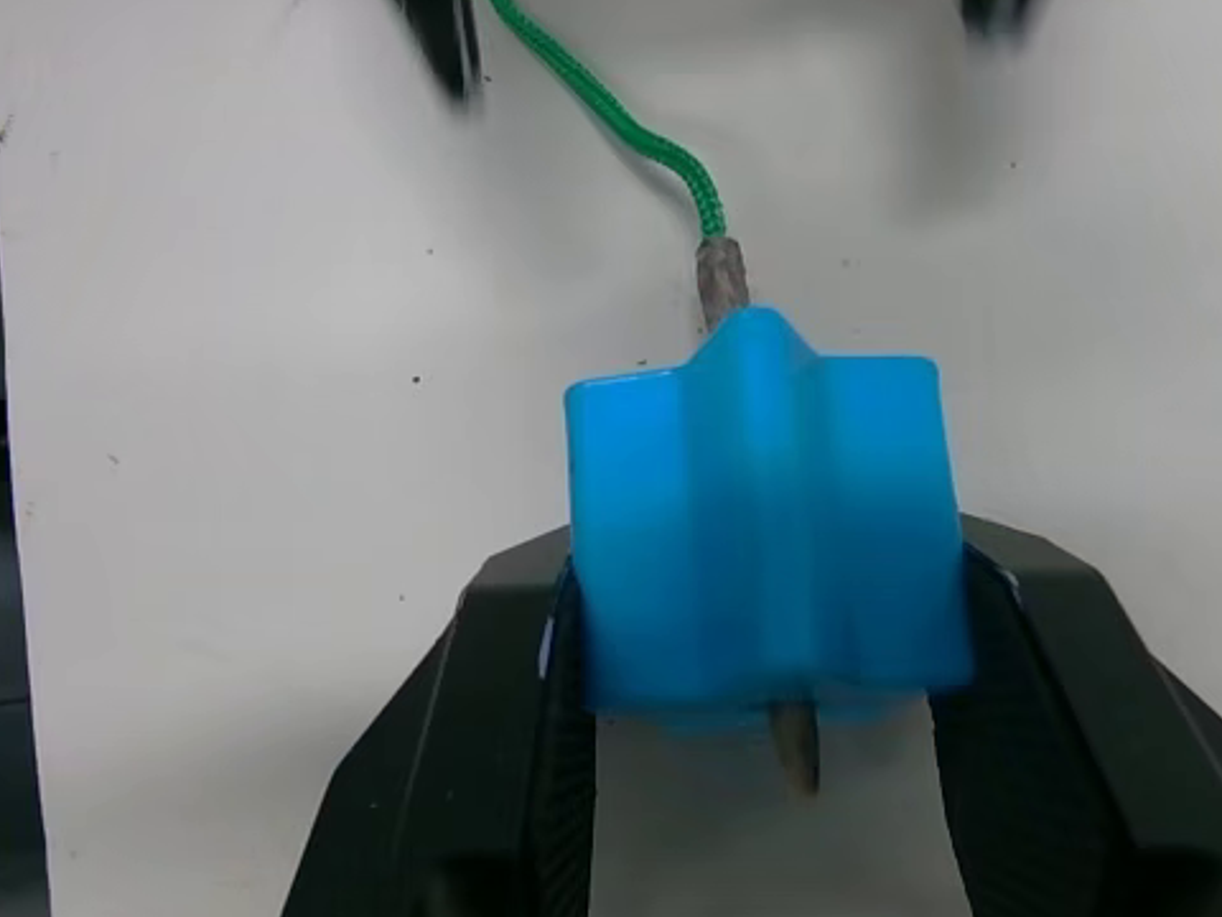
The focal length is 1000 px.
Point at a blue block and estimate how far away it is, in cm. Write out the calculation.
Pixel: (765, 541)
Edges: (746, 310), (781, 700)
Size in the image = √((781 - 746)² + (700 - 310)²) = 392 px
Actual size ≈ 3.0 cm
Depth = focal length · actual size / size in the image = 1000 · 3.0 / 392 = 7.7 cm
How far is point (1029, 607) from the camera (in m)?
0.072
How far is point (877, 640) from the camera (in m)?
0.076
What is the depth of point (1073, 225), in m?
0.110
